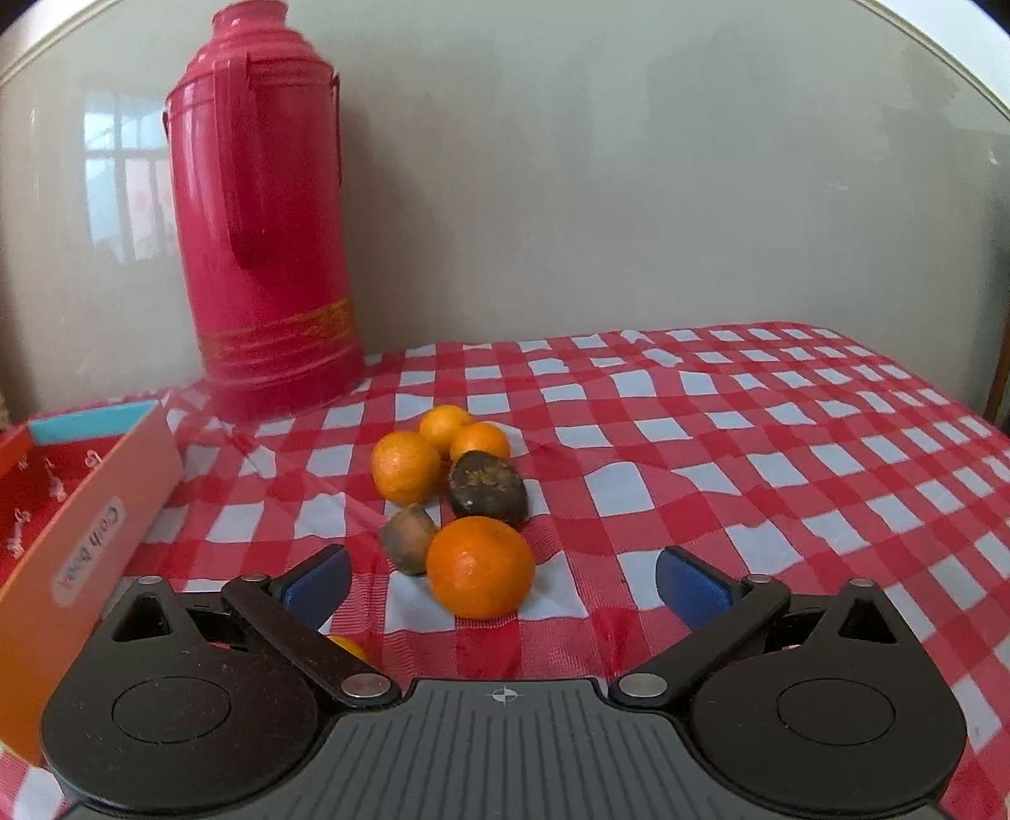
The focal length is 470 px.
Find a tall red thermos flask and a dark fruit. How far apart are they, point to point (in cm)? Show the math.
Tall red thermos flask: at (254, 106), depth ≈ 22.0 cm
Dark fruit: at (485, 485), depth ≈ 21.4 cm
Difference in the image plane ≈ 28.4 cm
Depth difference = 22.0 - 21.4 = 0.6 cm
Straight-line distance = sqrt(difference in the image plane^2 + depth difference^2) = sqrt(28.4^2 + 0.6^2) = 28.4 cm
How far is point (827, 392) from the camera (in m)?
0.338
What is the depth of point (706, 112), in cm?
38.9
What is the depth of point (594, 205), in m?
0.433
